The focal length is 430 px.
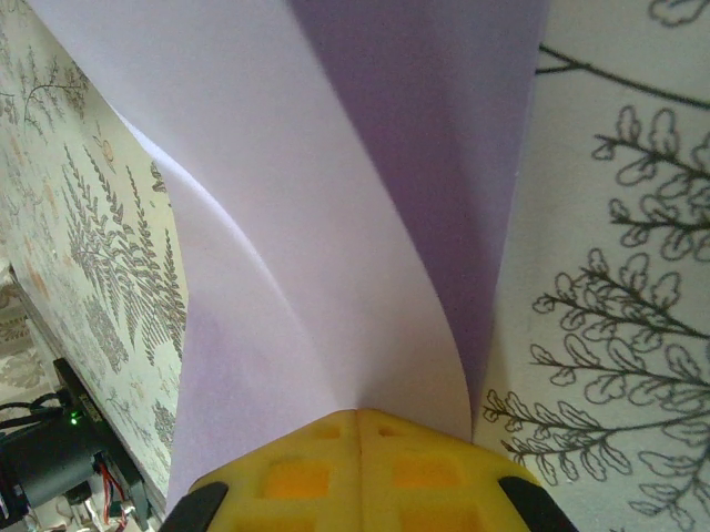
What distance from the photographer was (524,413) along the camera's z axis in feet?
0.207

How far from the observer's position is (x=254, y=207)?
0.309ft

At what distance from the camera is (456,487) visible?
0.062m

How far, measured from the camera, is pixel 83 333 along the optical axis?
311 millimetres

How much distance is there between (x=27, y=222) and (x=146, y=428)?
0.198 m

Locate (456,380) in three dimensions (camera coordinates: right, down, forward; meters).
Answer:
(0.016, 0.019, 0.070)

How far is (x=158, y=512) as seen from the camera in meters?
0.335

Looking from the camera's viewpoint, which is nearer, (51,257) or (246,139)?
(246,139)

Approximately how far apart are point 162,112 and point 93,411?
36.6 centimetres

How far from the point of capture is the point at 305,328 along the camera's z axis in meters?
0.095

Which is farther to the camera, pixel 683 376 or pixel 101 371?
pixel 101 371

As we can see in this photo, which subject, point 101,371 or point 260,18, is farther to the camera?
point 101,371

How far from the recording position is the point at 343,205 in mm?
75

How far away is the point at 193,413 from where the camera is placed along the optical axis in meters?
0.151

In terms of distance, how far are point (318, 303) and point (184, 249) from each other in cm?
5.9

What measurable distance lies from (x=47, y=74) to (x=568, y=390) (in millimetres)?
217

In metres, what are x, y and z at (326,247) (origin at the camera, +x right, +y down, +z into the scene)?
(-0.006, -0.003, 0.082)

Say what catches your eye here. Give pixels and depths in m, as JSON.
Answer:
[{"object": "curled sheet", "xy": [333, 201], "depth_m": 0.077}]
